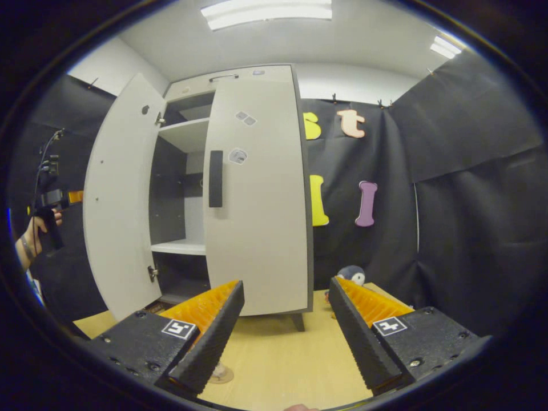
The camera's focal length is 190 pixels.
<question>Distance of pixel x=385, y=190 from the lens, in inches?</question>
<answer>38.6 inches or so.</answer>
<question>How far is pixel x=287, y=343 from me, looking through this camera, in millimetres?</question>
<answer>Pixel x=287, y=343 sits about 394 millimetres away.</answer>
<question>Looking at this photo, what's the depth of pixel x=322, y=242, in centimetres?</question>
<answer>98.1 centimetres or so.</answer>
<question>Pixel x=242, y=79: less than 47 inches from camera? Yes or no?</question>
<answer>Yes.</answer>
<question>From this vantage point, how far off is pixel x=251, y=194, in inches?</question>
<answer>Depth: 18.0 inches.</answer>
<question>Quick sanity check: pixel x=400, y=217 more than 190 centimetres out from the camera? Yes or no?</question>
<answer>No.</answer>
